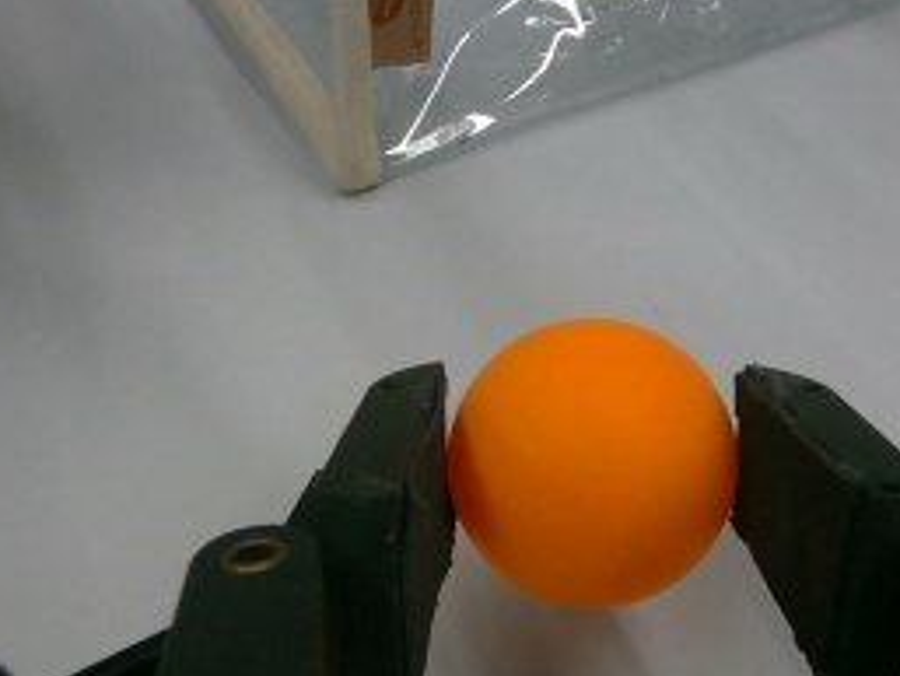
If you read the photo like a line of English text, does the orange ball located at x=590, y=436 come before or after the middle? -> after
In a per-half count of items, which half's total, right or left, does the orange ball not add to? -> left
